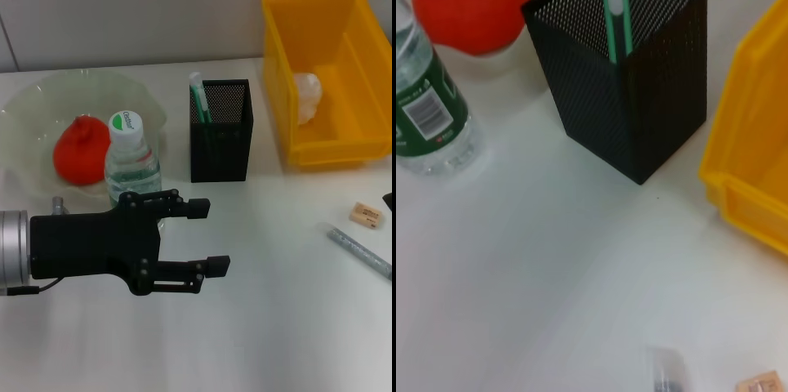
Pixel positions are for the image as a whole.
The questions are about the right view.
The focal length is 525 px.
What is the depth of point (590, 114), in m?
0.313
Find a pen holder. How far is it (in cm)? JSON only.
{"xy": [629, 105], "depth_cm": 27.9}
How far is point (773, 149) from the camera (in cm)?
33.7
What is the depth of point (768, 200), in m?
0.261
